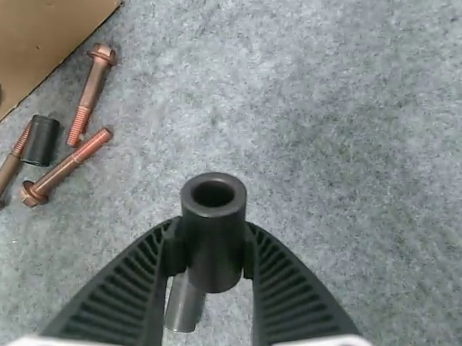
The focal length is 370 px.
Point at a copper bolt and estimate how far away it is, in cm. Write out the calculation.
Location: (103, 55)
Endpoints: (84, 131), (104, 45)
Span in pixels = √((104 − 84)² + (131 − 45)²) = 88 px
Actual span ≈ 6.2 cm
Distance from the camera = focal length × actual span / span in pixels = 370 × 6.2 / 88 = 26.1 cm
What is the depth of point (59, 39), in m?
0.27
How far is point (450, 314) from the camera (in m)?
0.18
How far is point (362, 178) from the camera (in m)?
0.20
